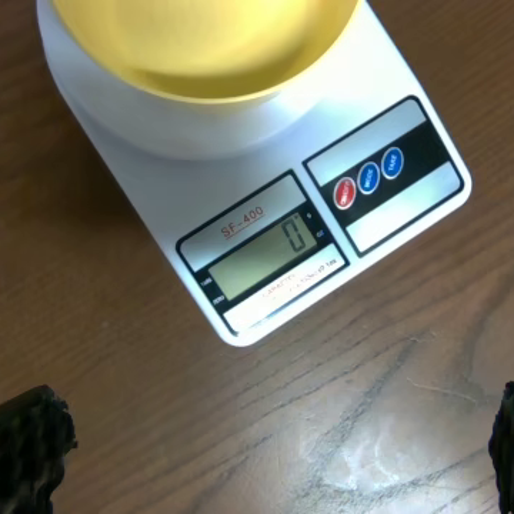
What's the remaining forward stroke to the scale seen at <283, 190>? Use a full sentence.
Only counting the approach direction, the scale seen at <283, 190> is forward of the fingertip plane by 14.5 cm.
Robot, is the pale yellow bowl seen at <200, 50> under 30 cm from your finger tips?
yep
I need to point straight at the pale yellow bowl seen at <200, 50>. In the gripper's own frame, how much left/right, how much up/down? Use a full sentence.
The alignment correction needed for the pale yellow bowl seen at <200, 50> in the gripper frame is 3.6 cm to the left and 6.4 cm up.
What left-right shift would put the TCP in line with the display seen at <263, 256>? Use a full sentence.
With respect to the gripper tips, the lateral displacement of the display seen at <263, 256> is 1.0 cm to the left.
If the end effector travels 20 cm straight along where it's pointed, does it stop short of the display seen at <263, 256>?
nope
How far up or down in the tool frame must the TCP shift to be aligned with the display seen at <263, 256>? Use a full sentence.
The gripper's vertical error to the display seen at <263, 256>, expressed in its own frame, is 2.7 cm down.
